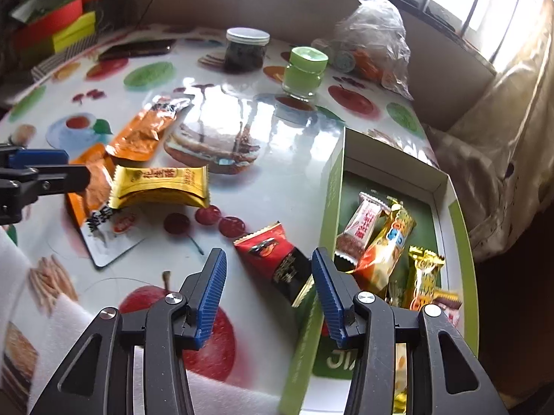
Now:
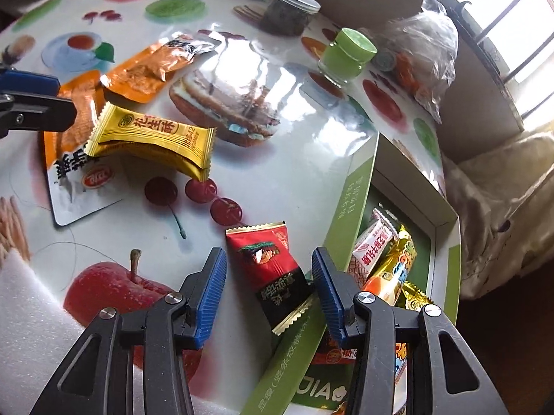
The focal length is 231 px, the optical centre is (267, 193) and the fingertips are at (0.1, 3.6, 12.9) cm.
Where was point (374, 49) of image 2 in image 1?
[325, 57]
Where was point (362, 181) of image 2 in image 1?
[337, 172]
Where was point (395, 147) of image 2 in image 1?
[364, 135]
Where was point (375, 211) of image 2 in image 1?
[361, 194]
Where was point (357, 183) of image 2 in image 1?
[335, 174]
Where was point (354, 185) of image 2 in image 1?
[333, 177]
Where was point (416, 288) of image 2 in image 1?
[424, 250]
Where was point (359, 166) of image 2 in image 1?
[335, 161]
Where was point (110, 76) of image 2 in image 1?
[113, 145]
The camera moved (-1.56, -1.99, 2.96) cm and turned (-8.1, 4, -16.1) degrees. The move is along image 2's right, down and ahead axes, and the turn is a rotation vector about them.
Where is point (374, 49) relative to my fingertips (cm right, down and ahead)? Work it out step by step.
Match in image 1: (325, 57)
Lens distortion: too large to triangulate
Estimated depth ≈ 22.2 cm
Right of the camera ≈ 13.2 cm
Down from the camera ≈ -17.8 cm
Offset = (right, down, depth) - fingertips = (13.2, -17.8, 22.2) - (0.1, 3.6, 12.9) = (13.1, -21.4, 9.3) cm
Would closing now pinch that exact spot? no
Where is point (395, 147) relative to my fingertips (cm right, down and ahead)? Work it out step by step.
Match in image 1: (364, 135)
Lens distortion: too large to triangulate
Estimated depth ≈ 18.3 cm
Right of the camera ≈ 11.6 cm
Down from the camera ≈ -4.2 cm
Offset = (right, down, depth) - fingertips = (11.6, -4.2, 18.3) - (0.1, 3.6, 12.9) = (11.5, -7.8, 5.4) cm
Would closing now pinch that exact spot? no
